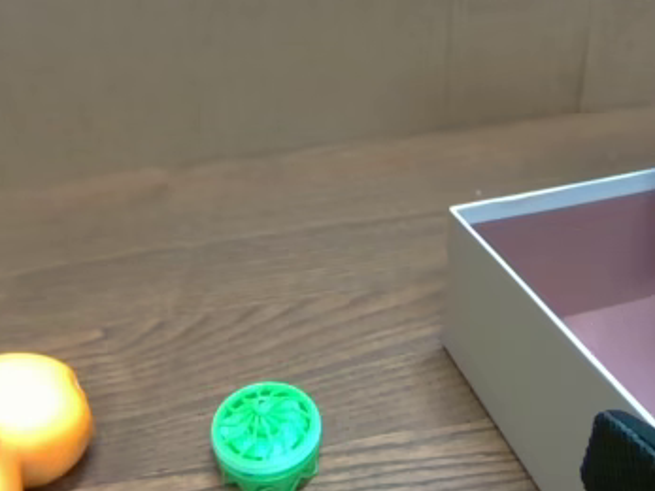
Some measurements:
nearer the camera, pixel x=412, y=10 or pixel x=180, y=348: pixel x=180, y=348
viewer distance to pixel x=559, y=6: 23.0 inches
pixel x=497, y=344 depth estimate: 11.5 inches
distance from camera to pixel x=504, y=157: 22.3 inches
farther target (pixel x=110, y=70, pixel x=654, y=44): pixel x=654, y=44
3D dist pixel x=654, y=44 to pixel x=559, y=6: 4.7 inches
